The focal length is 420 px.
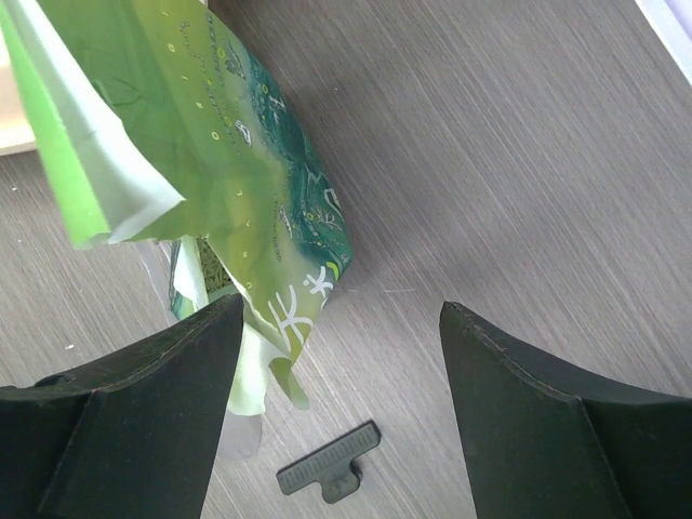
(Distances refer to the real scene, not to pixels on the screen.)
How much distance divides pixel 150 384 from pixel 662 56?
1.559ft

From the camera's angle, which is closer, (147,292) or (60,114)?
(60,114)

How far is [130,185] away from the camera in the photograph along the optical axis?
9.3cm

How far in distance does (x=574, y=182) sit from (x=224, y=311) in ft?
1.16

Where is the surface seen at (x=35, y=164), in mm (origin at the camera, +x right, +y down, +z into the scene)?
(-297, -90, 398)

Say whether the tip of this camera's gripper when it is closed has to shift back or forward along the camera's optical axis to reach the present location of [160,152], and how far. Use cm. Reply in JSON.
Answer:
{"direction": "back", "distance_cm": 2.4}

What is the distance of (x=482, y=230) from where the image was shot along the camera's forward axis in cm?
37.8

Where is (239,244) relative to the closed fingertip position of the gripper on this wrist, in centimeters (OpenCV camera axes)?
(-4.3, -2.4, 2.9)

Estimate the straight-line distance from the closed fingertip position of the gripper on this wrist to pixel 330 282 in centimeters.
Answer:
9.6

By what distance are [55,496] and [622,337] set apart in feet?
1.39

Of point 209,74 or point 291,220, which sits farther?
point 291,220

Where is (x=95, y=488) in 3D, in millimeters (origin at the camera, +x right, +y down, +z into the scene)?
(-41, 37, 68)

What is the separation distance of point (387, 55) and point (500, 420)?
36.4 centimetres

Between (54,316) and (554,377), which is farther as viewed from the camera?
(54,316)

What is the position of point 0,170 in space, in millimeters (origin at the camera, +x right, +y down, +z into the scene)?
(-331, -85, 399)

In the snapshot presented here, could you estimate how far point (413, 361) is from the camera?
380 millimetres

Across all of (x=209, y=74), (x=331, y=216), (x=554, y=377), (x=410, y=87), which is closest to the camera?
(x=554, y=377)

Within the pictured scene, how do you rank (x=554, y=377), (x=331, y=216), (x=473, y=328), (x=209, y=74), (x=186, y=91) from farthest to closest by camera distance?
(x=331, y=216), (x=209, y=74), (x=186, y=91), (x=473, y=328), (x=554, y=377)

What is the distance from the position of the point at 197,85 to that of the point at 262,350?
0.399 ft

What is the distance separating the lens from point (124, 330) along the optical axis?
0.39 m

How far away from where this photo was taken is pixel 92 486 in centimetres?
6.7

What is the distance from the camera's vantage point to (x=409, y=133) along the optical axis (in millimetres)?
381

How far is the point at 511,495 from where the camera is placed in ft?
0.28

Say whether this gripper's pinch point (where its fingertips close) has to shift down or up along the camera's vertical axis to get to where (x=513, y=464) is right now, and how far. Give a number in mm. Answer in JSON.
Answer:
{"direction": "down", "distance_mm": 24}

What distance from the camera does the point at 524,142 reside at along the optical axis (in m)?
0.38

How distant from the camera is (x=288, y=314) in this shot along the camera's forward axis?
8.16 inches

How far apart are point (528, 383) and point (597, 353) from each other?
354 millimetres
